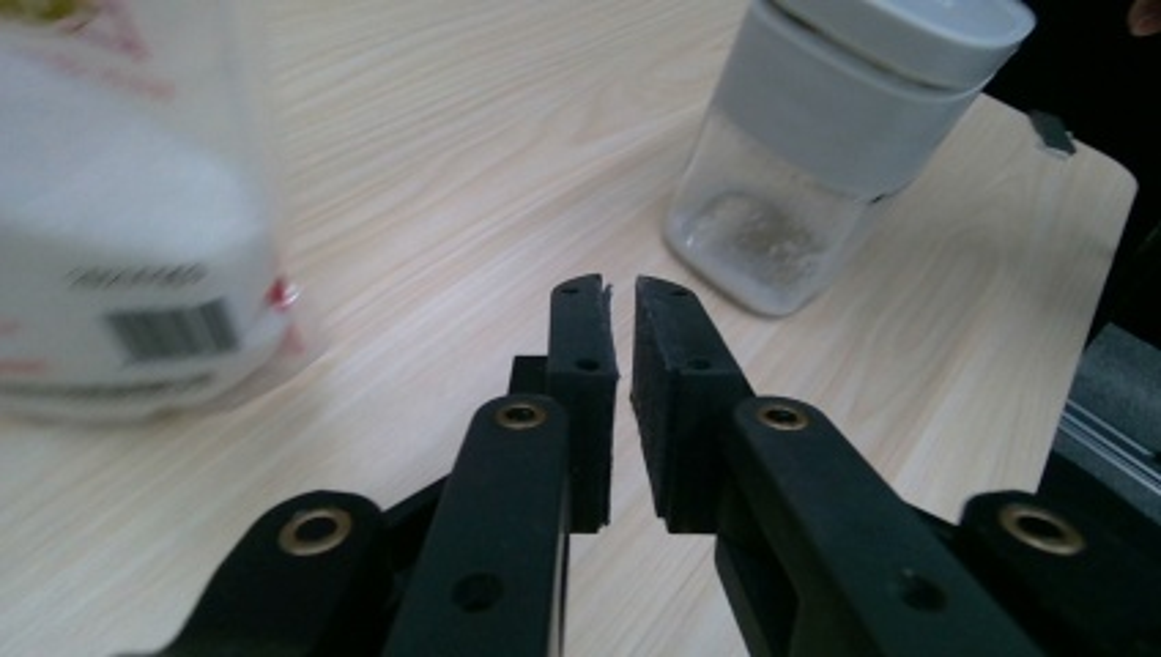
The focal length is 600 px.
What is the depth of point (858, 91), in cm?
17.3
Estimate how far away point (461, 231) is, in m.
0.246
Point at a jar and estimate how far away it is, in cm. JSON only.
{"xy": [822, 151], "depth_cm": 19.1}
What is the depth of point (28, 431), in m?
0.168
